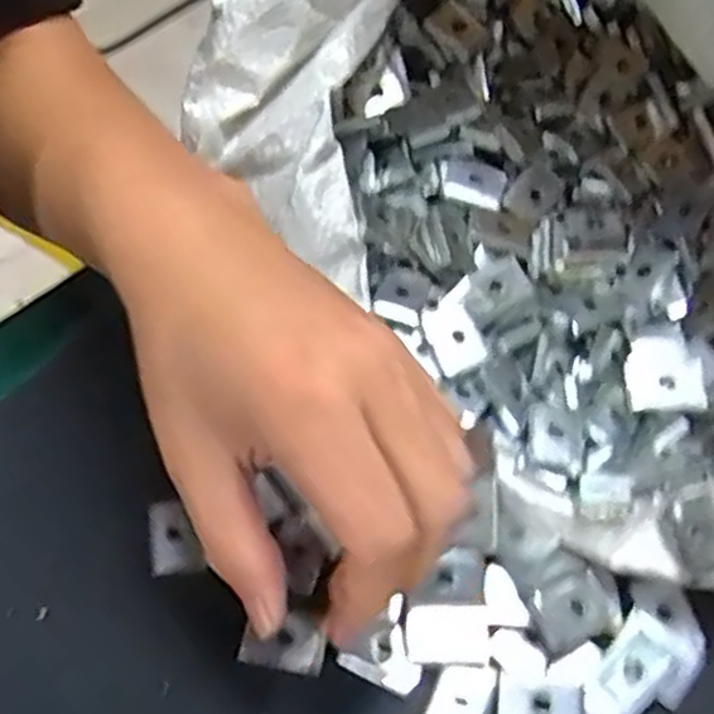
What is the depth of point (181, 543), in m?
0.31
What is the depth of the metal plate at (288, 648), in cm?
28.8
